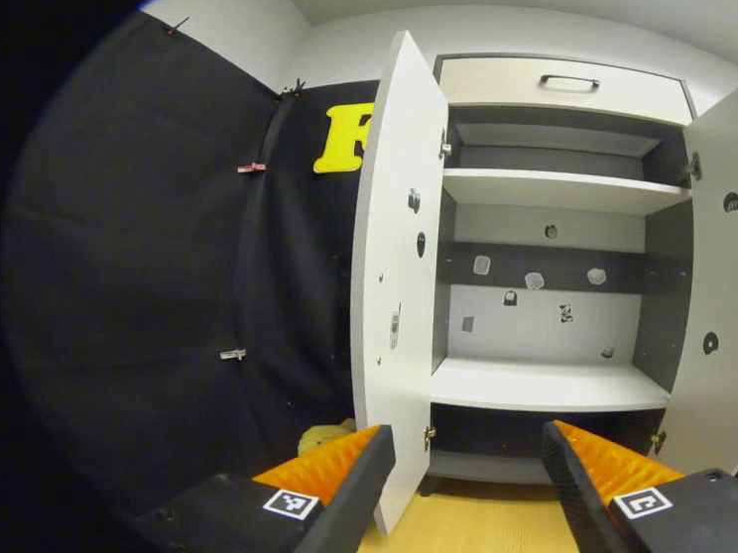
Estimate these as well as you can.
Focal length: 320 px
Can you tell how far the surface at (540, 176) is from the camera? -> The surface at (540, 176) sits about 418 mm away.
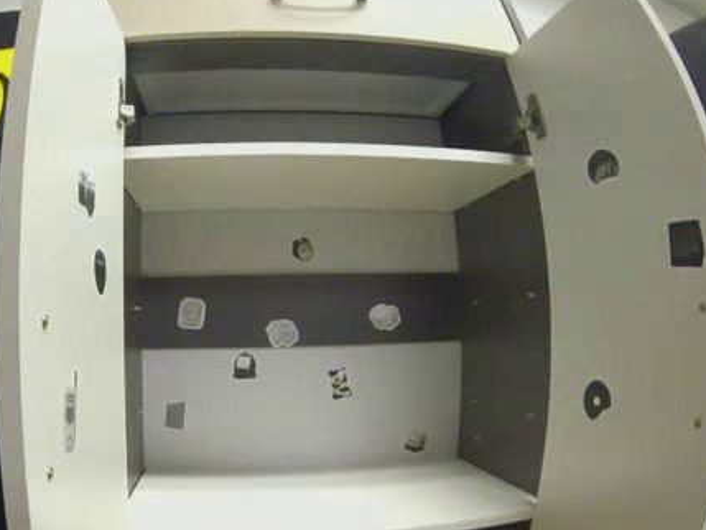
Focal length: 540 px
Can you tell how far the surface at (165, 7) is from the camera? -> The surface at (165, 7) sits about 480 mm away.
